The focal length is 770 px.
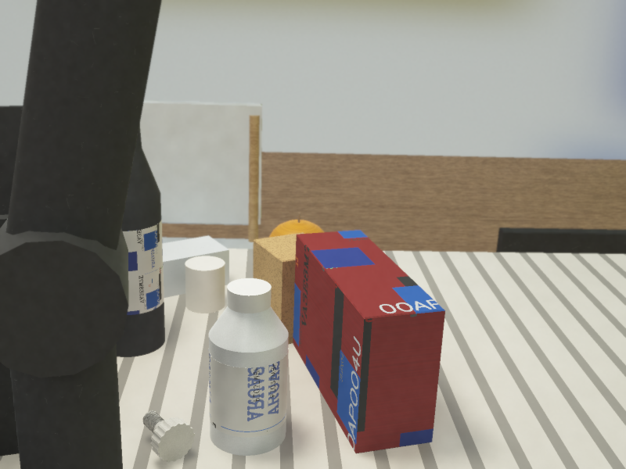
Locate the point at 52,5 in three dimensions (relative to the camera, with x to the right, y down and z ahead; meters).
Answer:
(-0.110, -0.096, 0.324)

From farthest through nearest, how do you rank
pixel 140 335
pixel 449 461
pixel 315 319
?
1. pixel 140 335
2. pixel 315 319
3. pixel 449 461

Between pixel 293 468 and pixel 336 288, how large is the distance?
130mm

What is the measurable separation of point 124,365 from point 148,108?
150.0 centimetres

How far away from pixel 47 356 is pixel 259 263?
364mm

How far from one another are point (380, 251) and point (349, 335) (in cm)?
10.9

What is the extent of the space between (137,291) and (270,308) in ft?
0.545

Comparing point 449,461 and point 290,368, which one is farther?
point 290,368

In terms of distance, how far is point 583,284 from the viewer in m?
0.855

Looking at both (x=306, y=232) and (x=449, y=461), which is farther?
(x=306, y=232)

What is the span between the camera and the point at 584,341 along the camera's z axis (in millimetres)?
724

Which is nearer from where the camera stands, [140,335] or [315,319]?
[315,319]

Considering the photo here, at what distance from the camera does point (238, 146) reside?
2098 mm

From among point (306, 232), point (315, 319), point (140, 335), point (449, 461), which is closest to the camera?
point (449, 461)

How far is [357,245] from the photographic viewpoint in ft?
2.095

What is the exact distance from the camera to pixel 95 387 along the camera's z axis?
1.255ft

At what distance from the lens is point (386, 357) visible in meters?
0.524

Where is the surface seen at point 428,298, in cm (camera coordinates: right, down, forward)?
(8.1, 4.5, 54.2)

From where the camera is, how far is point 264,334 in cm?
51.7

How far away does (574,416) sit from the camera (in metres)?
0.601

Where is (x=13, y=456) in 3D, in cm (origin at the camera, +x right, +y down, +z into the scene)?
(-20.5, 15.2, 52.8)

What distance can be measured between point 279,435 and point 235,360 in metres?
0.074

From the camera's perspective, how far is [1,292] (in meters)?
0.340
